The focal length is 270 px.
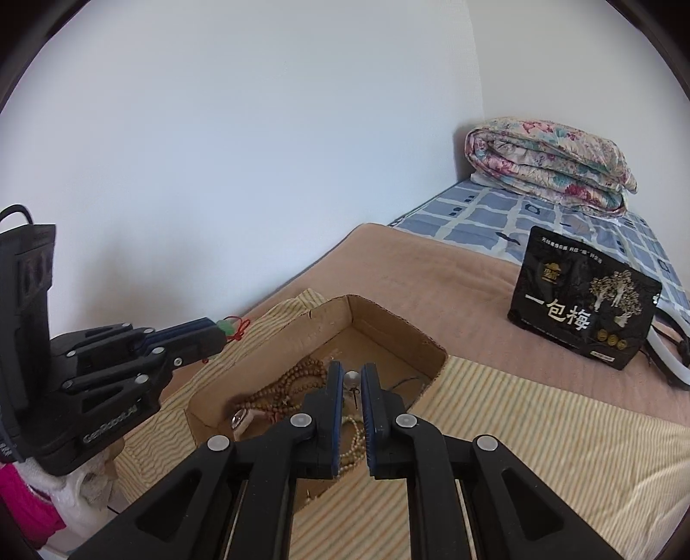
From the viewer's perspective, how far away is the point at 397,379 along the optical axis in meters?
0.31

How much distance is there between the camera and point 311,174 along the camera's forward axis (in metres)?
0.48

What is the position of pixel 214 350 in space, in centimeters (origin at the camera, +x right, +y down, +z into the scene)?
(-8.5, 3.3, 15.2)

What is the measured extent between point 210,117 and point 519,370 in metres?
0.57

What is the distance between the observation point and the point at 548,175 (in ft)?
2.32

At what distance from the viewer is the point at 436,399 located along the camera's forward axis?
11.12 inches

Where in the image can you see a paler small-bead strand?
[356,444]

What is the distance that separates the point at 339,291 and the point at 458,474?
413 mm

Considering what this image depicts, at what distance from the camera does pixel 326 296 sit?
457mm

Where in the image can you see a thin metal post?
(352,379)

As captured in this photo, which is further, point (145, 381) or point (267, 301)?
point (267, 301)

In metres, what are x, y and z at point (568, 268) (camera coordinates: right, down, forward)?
(0.298, -0.041, 0.263)

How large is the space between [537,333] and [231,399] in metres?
0.44

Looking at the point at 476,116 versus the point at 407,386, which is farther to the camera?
the point at 476,116

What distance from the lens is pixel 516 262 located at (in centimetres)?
47.9

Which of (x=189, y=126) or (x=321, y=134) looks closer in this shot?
(x=189, y=126)

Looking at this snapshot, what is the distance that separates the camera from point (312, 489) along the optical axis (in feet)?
0.70

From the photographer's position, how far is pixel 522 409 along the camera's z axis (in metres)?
0.24

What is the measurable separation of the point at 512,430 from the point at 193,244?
50.2 centimetres
